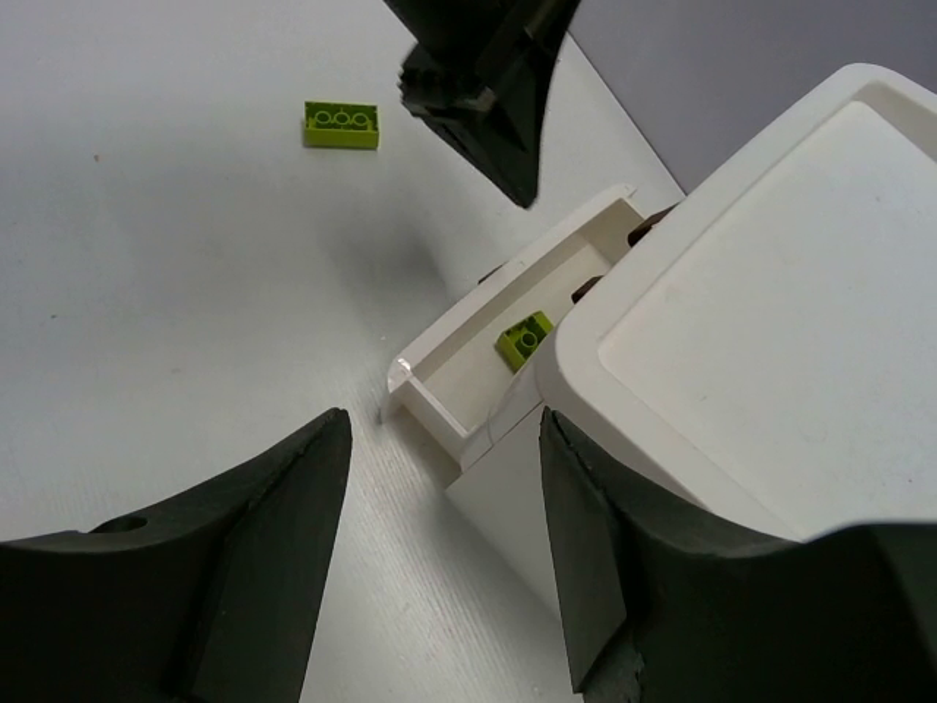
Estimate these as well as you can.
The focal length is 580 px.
1. From the viewpoint of someone standing in front of the camera but facing away from the lens, on which side, left or right, does the small yellow-green studded plastic brick seen at (333, 125) sit relative to the yellow-green lego seen at (519, 343)?
A: right
B: left
B
2. With scissors working up from the picture's bottom, which of the yellow-green lego seen at (519, 343) or the small yellow-green studded plastic brick seen at (333, 125) do they reach first?
A: the yellow-green lego
B: the small yellow-green studded plastic brick
A
3. If the robot grabbed the small yellow-green studded plastic brick seen at (333, 125) when it meant to grab the yellow-green lego seen at (519, 343), did it err to the right or left?
A: left
B: right
A
